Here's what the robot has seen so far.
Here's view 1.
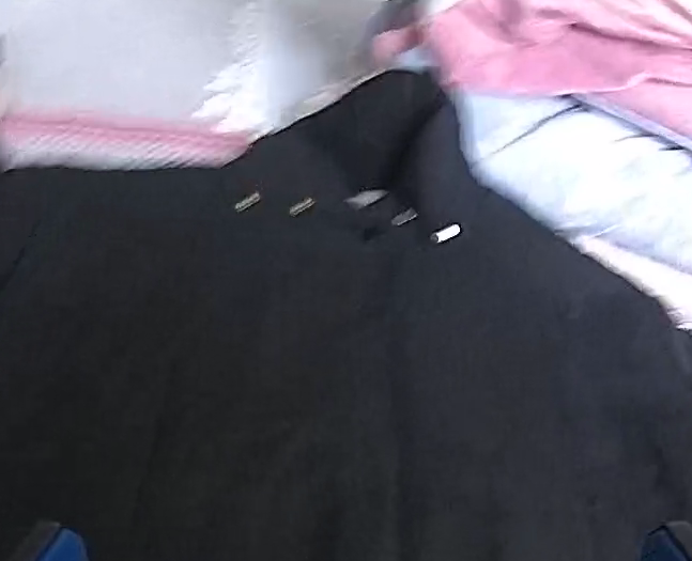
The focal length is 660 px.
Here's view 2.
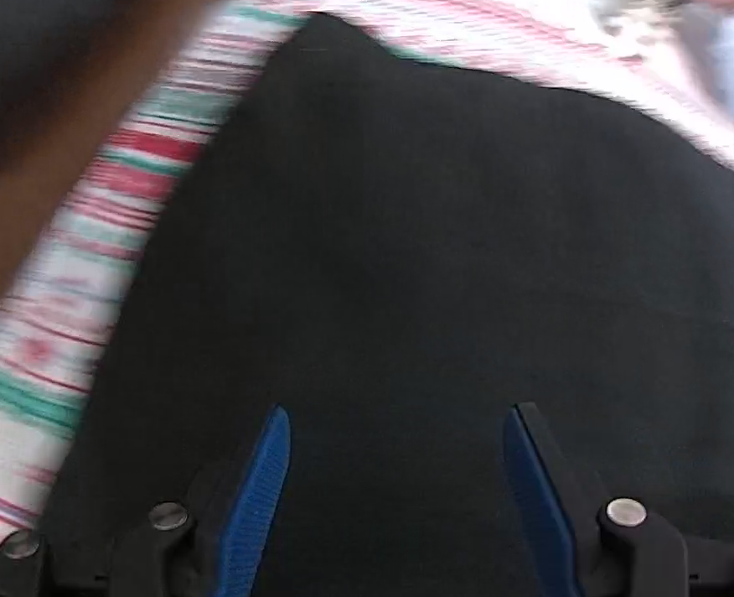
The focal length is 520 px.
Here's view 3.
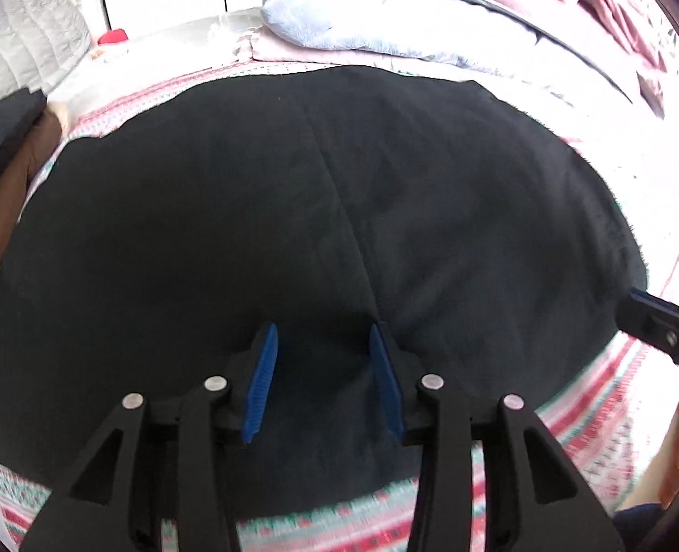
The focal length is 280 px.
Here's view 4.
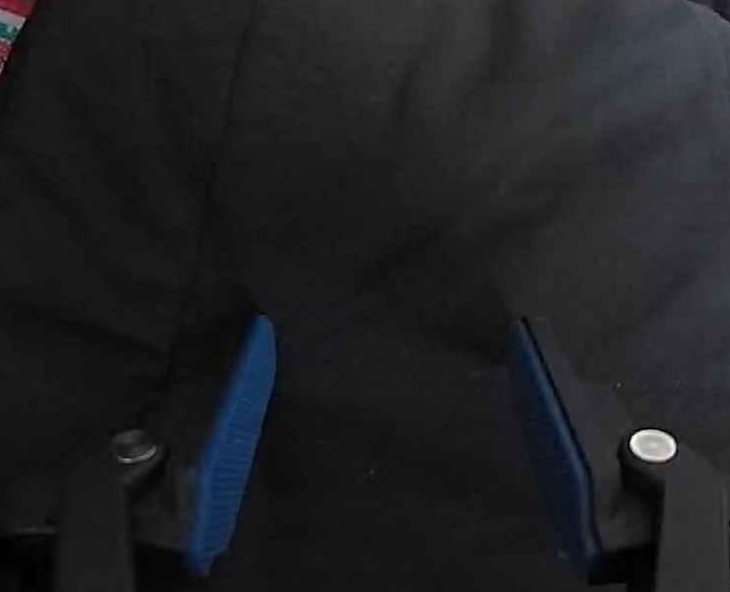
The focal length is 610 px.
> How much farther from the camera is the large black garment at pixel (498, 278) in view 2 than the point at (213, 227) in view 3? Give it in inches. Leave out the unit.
3.5
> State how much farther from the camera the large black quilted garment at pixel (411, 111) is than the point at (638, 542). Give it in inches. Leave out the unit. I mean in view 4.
2.7
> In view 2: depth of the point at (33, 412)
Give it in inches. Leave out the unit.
7.4
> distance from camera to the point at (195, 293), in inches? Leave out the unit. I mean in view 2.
8.8
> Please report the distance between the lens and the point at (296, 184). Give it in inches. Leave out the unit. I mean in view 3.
6.9
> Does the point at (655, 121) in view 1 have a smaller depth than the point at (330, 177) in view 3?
No.
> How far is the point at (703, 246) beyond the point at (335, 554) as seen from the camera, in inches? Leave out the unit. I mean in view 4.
1.6
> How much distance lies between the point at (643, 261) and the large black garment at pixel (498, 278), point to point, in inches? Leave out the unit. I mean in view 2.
3.7
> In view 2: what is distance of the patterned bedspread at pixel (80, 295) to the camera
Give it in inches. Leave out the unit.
8.7
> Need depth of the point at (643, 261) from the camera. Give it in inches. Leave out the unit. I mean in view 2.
10.3
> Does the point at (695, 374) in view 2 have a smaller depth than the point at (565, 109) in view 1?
Yes.
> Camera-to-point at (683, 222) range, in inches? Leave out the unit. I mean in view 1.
24.2
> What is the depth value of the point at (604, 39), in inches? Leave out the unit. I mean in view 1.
22.0
